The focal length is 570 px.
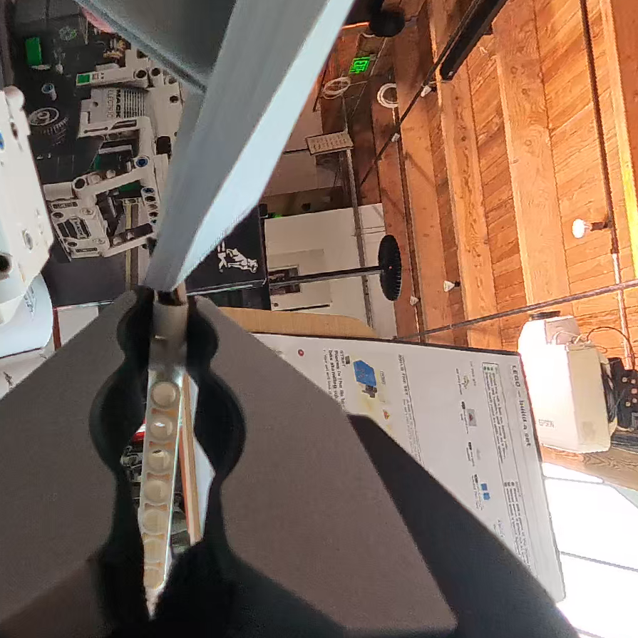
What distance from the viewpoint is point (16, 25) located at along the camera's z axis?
42.8 cm

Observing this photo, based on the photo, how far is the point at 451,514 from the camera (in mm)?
82

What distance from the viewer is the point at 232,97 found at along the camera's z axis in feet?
0.295

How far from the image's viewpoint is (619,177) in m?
4.412

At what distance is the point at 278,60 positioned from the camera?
0.088 metres

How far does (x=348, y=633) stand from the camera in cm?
6.4

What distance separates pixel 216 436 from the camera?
0.101 m
